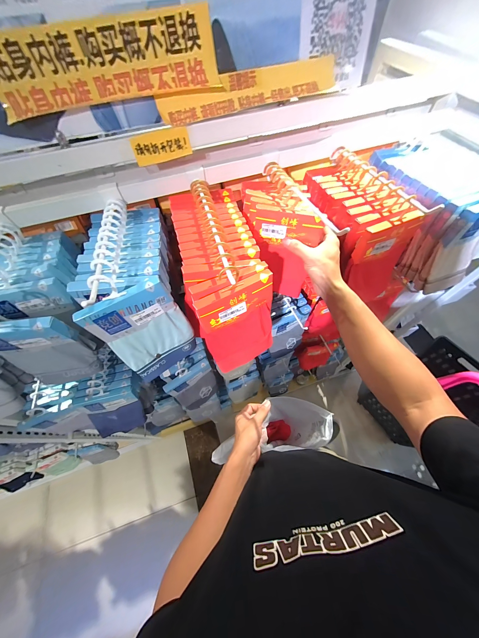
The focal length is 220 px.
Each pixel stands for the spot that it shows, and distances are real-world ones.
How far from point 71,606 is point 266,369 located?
5.993ft

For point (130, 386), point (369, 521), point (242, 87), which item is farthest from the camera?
point (130, 386)

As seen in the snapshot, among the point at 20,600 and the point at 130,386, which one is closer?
the point at 130,386

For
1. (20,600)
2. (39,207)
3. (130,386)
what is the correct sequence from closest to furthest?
(39,207) → (130,386) → (20,600)

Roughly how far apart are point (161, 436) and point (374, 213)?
1.656m

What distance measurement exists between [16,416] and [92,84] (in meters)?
0.673

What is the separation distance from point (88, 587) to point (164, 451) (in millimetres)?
816

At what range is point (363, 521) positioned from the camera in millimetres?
234

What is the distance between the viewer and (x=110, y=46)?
0.292 m

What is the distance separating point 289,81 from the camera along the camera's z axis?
14.37 inches

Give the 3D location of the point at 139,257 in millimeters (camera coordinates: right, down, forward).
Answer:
(-158, -97, 352)

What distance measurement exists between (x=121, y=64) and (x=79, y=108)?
83mm

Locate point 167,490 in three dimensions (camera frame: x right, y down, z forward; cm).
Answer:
(-44.9, 107.1, 138.8)

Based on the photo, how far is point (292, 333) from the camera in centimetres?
68.3

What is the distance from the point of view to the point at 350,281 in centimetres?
45.1

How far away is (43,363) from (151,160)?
1.296 ft

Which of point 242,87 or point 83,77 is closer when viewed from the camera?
point 83,77

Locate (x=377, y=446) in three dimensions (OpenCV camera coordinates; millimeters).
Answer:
(809, 747, 1307)

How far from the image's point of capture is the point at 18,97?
297mm

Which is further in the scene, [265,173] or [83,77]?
[265,173]

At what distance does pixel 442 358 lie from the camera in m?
1.248

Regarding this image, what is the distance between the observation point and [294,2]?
0.312 metres

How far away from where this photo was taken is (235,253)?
0.354m
